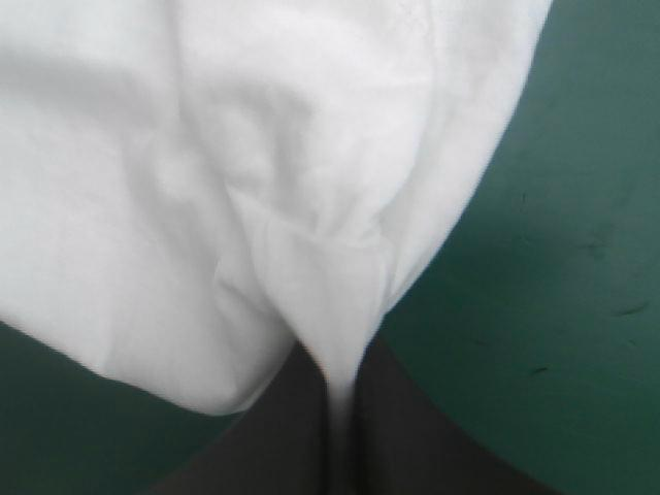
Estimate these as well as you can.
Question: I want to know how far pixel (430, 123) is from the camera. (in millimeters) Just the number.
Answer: 137

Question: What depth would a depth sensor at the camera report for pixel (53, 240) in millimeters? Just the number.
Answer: 160

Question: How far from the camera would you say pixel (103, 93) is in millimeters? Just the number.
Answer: 147

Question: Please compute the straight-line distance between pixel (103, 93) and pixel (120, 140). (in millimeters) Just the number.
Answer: 14

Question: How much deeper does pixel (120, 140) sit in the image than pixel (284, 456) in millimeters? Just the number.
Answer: 85

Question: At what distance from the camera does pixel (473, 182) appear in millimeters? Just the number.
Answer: 140

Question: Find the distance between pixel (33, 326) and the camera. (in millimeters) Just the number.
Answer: 164

